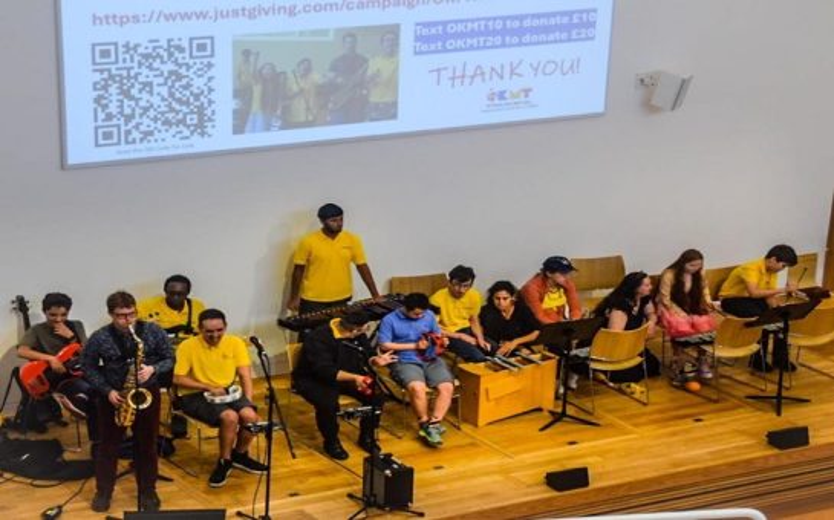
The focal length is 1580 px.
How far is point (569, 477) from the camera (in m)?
9.641
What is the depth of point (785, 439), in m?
10.406
